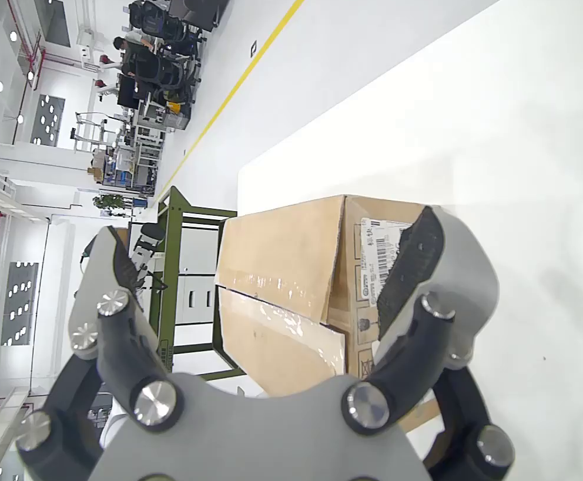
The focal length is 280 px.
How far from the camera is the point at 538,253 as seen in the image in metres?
0.270

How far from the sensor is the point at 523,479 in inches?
10.88

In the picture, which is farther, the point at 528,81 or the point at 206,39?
the point at 206,39

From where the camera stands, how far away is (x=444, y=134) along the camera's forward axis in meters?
0.340

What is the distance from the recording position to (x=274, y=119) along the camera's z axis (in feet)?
6.345

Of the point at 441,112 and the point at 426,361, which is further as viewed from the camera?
the point at 441,112

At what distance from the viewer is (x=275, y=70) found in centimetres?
195.1

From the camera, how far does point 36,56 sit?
496.3 centimetres

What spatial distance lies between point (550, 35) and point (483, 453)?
1.207ft

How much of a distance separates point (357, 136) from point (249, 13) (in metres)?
2.828

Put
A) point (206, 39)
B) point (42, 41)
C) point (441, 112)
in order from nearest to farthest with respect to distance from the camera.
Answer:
point (441, 112), point (206, 39), point (42, 41)

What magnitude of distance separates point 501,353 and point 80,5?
752.9 centimetres

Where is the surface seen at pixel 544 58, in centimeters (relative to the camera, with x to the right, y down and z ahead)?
(25.0, -17.6, 24.9)

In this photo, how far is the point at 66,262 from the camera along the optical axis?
215.71 inches

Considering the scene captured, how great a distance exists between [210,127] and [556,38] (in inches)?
131.21

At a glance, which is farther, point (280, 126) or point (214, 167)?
point (214, 167)

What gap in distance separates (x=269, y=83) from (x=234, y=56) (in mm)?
1037

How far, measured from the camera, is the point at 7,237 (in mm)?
5165

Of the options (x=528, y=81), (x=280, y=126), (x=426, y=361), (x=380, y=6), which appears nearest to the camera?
(x=426, y=361)

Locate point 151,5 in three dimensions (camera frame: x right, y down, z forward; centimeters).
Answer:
(-176.0, -294.5, 299.4)

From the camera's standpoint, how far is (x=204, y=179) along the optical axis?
3.166 m

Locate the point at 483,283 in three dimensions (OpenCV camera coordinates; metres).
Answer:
(0.054, 0.012, 0.081)

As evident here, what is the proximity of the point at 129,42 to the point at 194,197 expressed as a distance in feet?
7.790
